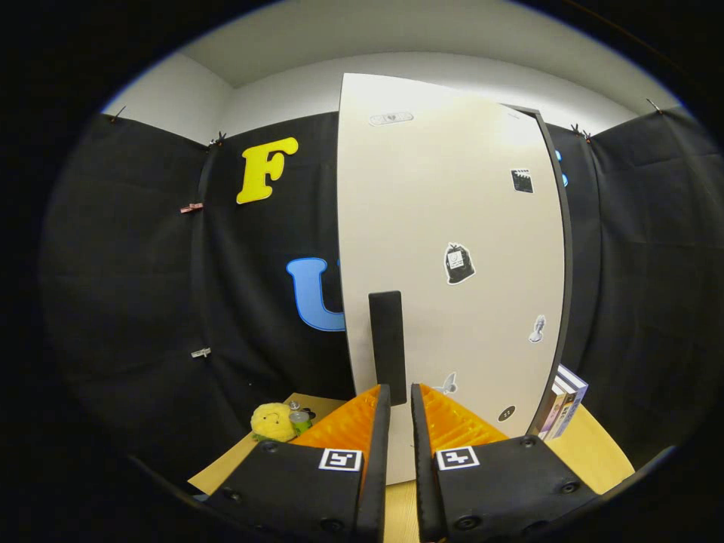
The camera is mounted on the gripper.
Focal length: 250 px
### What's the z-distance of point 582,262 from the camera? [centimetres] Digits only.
77.1

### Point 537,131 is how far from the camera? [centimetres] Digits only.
28.5

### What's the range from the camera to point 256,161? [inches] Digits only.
35.4

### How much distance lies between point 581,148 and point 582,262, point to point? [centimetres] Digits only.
68.3

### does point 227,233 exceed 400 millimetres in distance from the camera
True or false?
True.

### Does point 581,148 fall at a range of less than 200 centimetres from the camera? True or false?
True.

